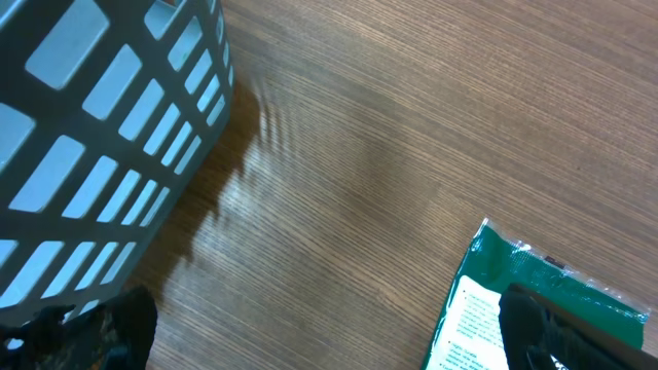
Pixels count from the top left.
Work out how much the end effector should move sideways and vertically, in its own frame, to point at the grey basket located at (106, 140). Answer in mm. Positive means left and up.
99, 25

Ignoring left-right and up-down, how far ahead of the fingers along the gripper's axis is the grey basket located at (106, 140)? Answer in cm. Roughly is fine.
7

